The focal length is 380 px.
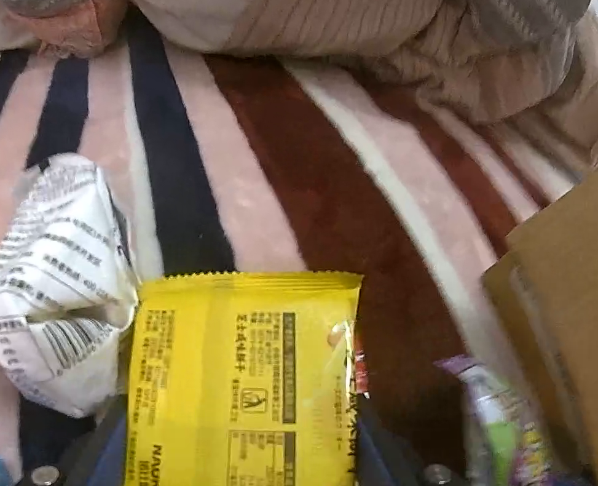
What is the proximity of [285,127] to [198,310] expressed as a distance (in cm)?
17.1

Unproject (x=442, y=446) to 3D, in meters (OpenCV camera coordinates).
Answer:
(0.067, 0.085, 0.140)

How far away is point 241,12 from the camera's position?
23.9 centimetres

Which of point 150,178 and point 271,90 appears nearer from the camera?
point 150,178

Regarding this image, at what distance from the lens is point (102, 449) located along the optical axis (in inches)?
2.90

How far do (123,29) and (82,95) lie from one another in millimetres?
122

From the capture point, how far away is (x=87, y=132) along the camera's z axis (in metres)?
0.199

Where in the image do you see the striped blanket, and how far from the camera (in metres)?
(275,164), 0.219 metres

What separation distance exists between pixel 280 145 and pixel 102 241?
0.151 m

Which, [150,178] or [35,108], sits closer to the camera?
[150,178]

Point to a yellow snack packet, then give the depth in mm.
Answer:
[238,410], 97 mm

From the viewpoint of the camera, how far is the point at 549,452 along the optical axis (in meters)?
0.150

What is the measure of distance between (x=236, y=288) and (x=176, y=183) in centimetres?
9.4

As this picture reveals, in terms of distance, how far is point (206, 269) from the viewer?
0.524 ft

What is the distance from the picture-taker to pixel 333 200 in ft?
0.697

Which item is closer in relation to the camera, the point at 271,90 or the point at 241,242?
the point at 241,242

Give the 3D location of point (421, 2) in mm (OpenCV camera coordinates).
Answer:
(122, -229, 290)

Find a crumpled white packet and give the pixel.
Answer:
(60, 287)

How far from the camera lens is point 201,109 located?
240mm

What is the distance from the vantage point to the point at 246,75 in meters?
0.292
